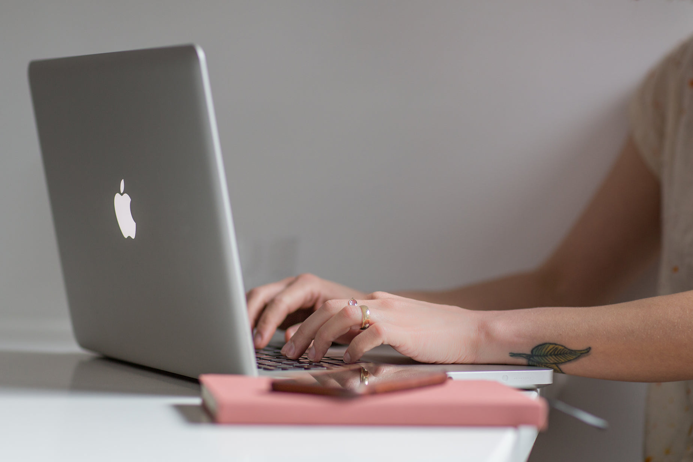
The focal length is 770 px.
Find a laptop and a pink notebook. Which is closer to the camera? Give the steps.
Laptop: at (157, 220), depth ≈ 55.9 cm
Pink notebook: at (371, 407), depth ≈ 46.6 cm
Compare the depths: 46.6 < 55.9
Answer: pink notebook
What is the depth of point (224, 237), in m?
0.516
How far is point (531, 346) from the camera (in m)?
0.642
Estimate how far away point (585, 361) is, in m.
0.641
